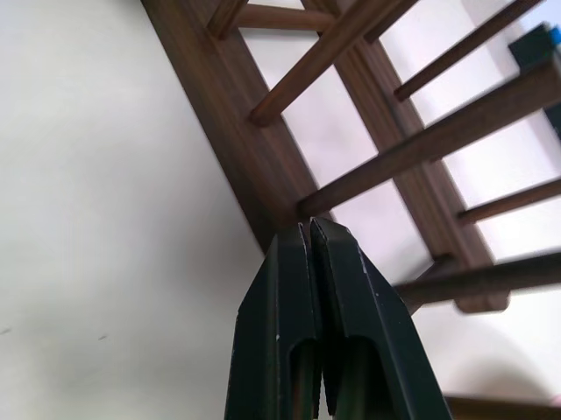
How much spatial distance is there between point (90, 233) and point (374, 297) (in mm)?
97

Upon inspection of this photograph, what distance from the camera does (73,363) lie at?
0.10m

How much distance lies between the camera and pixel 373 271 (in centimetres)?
7.3

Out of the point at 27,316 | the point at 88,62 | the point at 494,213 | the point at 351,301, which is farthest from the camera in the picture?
the point at 494,213

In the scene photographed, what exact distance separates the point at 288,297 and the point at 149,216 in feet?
0.27

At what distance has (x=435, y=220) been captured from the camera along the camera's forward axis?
0.20 metres

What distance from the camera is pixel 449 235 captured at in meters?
0.20

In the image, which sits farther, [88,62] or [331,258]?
[88,62]

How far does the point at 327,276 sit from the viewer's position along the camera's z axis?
0.217ft

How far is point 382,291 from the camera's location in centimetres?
6.8

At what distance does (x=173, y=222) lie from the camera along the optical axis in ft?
0.43

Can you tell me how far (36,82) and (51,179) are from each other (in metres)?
0.04

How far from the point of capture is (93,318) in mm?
109

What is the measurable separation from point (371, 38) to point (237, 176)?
143 millimetres

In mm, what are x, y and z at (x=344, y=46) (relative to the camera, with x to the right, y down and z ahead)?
(22, -52, 111)

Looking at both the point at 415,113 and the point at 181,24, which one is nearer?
the point at 181,24

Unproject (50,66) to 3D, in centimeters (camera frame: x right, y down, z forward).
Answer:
(-8.4, -5.3, 12.7)

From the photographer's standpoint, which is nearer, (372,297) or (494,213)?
(372,297)

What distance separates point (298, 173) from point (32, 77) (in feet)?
0.35

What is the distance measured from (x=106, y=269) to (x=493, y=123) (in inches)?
4.81

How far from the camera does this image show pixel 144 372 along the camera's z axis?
111 millimetres

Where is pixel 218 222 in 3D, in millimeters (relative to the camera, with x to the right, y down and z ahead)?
(-23, 6, 141)

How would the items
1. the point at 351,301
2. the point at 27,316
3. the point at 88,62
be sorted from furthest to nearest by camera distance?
the point at 88,62, the point at 27,316, the point at 351,301
